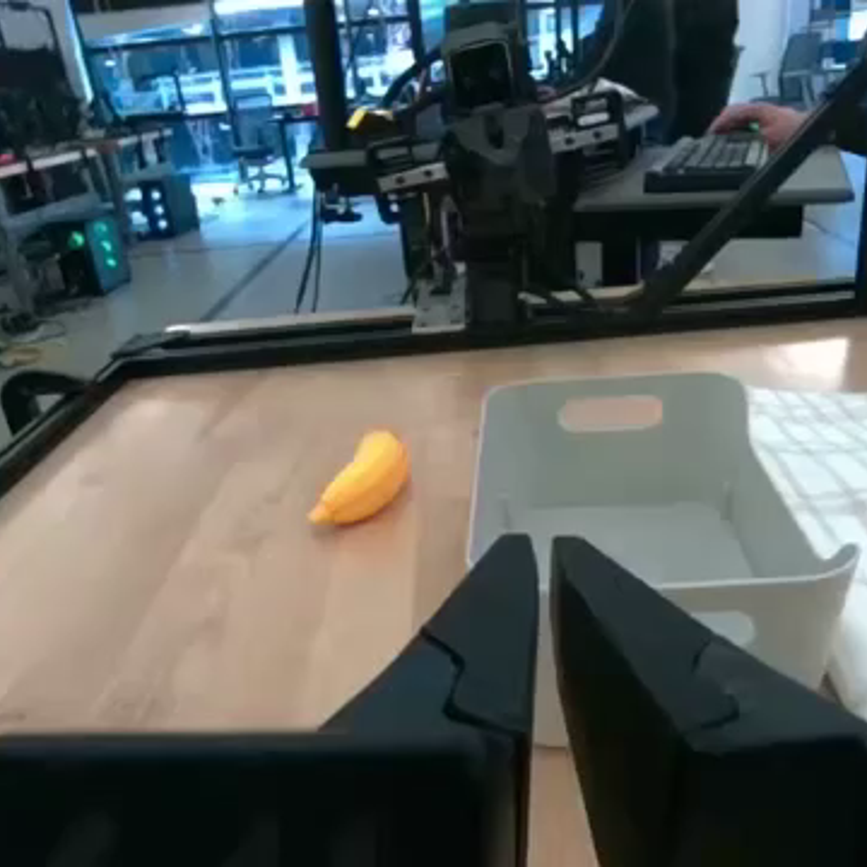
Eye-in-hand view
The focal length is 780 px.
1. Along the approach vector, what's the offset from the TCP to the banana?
331 mm
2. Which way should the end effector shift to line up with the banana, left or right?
left
